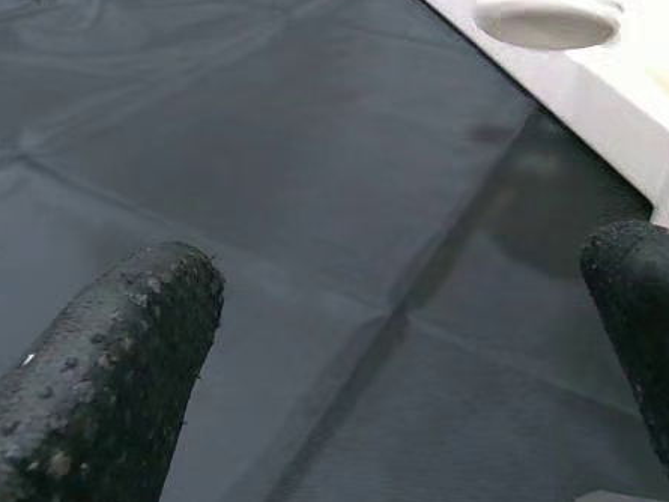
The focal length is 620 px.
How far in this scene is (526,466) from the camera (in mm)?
170

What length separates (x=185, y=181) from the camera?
0.278 meters

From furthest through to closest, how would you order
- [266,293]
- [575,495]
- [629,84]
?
1. [629,84]
2. [266,293]
3. [575,495]

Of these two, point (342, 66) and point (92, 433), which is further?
point (342, 66)

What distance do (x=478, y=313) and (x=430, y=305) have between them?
0.017 metres

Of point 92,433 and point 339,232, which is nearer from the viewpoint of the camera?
point 92,433

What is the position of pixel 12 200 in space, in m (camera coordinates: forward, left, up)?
(0.268, 0.138, 0.022)

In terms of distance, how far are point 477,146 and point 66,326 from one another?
10.14 inches

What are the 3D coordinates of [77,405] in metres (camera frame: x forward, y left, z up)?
(0.062, 0.025, -0.015)

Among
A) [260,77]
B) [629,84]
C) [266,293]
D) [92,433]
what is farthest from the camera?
[260,77]

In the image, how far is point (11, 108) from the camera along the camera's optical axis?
0.332m

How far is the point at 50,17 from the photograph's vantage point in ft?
1.452

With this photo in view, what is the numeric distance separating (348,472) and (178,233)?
4.84 inches

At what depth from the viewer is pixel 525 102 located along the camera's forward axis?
13.22 inches

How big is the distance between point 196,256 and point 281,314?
120 millimetres

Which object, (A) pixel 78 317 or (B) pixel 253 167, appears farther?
(B) pixel 253 167

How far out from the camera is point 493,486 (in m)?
0.166

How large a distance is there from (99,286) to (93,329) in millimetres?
10

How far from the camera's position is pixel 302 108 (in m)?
0.330

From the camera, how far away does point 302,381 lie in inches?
7.64

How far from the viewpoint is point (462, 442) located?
0.579ft

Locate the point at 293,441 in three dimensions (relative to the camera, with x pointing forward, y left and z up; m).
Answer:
(0.179, 0.011, -0.054)

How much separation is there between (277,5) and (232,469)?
1.245 ft
